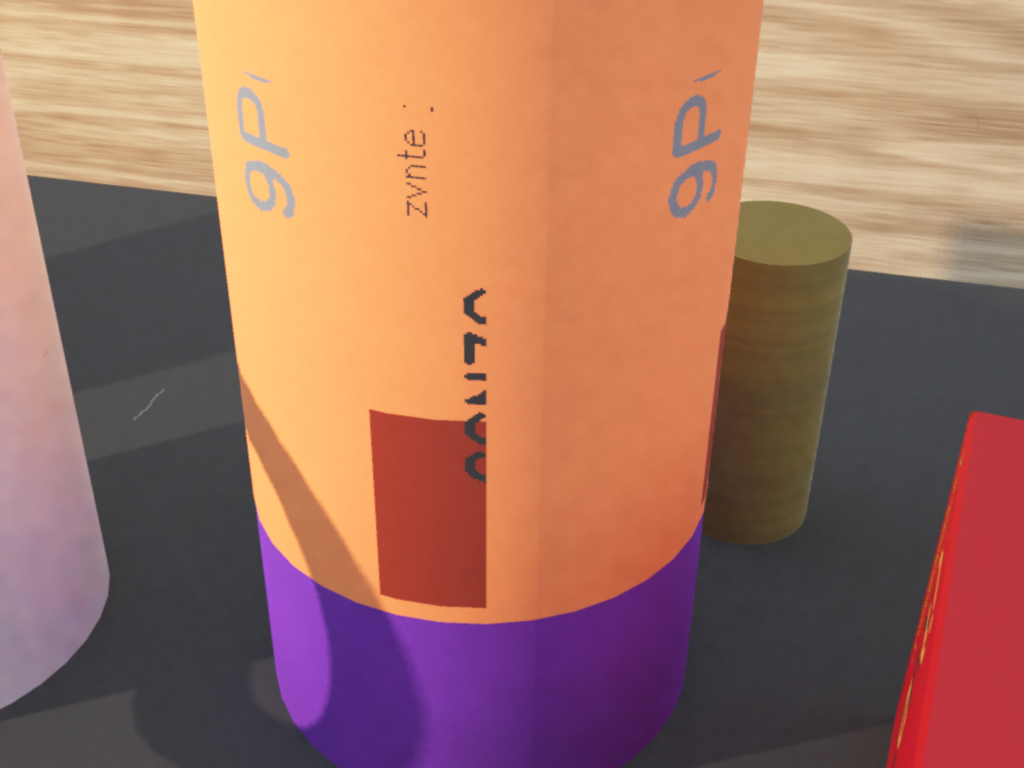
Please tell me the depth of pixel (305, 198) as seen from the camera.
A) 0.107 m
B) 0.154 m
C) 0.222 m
B

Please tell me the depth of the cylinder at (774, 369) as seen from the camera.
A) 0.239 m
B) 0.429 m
A

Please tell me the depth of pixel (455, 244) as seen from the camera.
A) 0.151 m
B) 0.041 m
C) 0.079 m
A

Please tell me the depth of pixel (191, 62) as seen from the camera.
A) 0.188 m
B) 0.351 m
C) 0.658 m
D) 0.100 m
C

